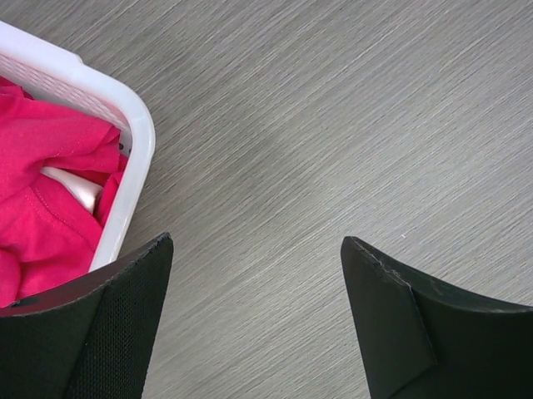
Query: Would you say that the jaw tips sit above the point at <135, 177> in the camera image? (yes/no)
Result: No
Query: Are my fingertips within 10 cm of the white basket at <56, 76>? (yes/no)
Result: No
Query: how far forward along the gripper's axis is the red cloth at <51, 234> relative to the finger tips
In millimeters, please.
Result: 56
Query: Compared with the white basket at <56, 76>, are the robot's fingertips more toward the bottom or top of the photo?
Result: Bottom
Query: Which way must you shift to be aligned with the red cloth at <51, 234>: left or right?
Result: left
